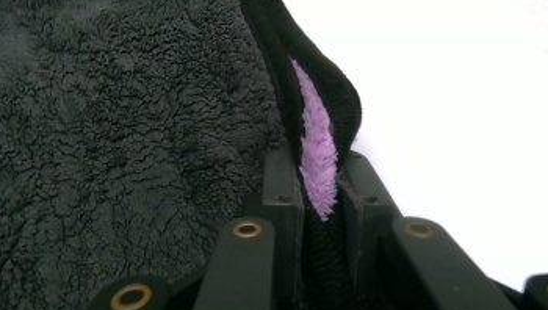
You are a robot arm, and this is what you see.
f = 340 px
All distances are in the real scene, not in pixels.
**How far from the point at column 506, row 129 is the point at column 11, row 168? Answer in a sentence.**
The segment joining the point at column 11, row 168 and the point at column 506, row 129 has a length of 8.2 inches.

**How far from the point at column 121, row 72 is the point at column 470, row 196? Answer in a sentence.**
The segment joining the point at column 470, row 196 and the point at column 121, row 72 has a length of 6.1 inches.

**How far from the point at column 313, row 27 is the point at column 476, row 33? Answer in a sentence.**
The segment joining the point at column 476, row 33 and the point at column 313, row 27 has a length of 3.6 inches.

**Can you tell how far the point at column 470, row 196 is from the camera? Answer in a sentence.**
The point at column 470, row 196 appears at a camera distance of 5.6 inches.

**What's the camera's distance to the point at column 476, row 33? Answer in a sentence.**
In this image, the depth of the point at column 476, row 33 is roughly 7.3 inches.

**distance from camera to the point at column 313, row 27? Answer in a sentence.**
The z-distance from the camera to the point at column 313, row 27 is 7.3 inches.

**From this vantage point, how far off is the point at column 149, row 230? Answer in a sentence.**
Along the camera's viewing axis, the point at column 149, row 230 is 4.5 inches out.

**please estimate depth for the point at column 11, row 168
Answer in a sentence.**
The distance between the lens and the point at column 11, row 168 is 4.9 inches.

